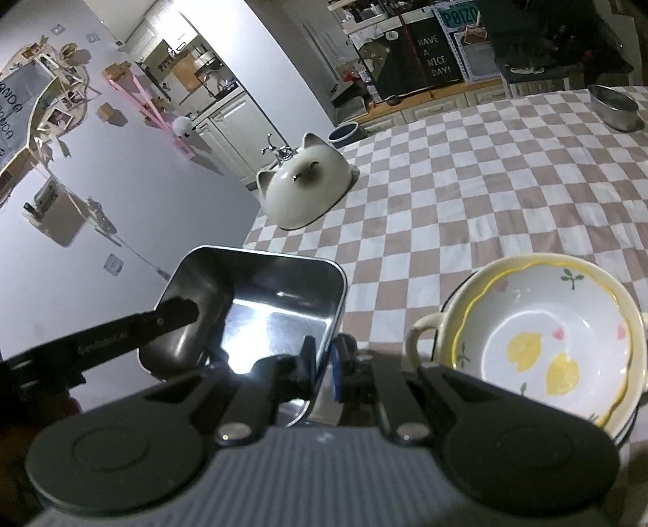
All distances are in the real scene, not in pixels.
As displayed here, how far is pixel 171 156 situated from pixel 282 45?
1315mm

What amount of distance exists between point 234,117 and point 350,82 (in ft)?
3.20

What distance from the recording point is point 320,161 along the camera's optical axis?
48.3 cm

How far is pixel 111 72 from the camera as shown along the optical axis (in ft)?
2.20

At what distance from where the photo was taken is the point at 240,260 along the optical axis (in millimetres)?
203

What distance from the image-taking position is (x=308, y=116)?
202.8cm

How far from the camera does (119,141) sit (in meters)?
0.77

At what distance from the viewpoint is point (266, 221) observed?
24.13 inches

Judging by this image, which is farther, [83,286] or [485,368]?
[83,286]

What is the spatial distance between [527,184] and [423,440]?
40.6cm

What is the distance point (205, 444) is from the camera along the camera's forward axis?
49 millimetres

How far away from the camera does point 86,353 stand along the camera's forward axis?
0.11 metres

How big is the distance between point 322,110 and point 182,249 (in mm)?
1561

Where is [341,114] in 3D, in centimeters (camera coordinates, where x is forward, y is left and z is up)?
(211.6, -12.6, 124.8)

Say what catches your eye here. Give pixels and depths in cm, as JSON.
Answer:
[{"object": "square stainless-steel tray", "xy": [259, 307], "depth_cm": 22.5}, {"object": "checked worktop", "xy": [465, 194], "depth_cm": 37.8}, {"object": "stacked yellow lemon-print bowls", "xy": [543, 345], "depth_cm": 19.5}]

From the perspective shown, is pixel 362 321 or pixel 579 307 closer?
pixel 579 307

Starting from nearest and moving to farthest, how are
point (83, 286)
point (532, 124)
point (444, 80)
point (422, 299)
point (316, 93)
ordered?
1. point (422, 299)
2. point (532, 124)
3. point (83, 286)
4. point (444, 80)
5. point (316, 93)

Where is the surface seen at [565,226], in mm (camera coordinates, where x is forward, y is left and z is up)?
(266, -281, 57)
